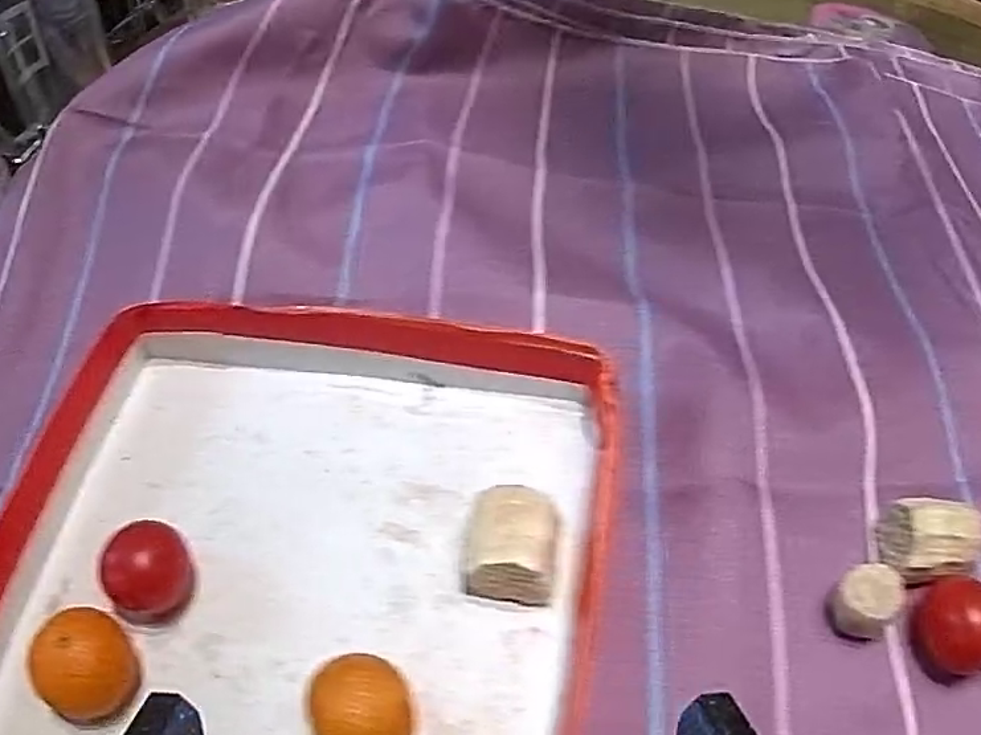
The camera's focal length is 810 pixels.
Query: Would a person carrying the beige chunk over to the red fruit at x=144, y=567 have to move it toward the right or the left side of the photo?
Result: left
Query: In terms of width, is the beige chunk smaller than 7.1 cm? Return a boolean.
Result: True
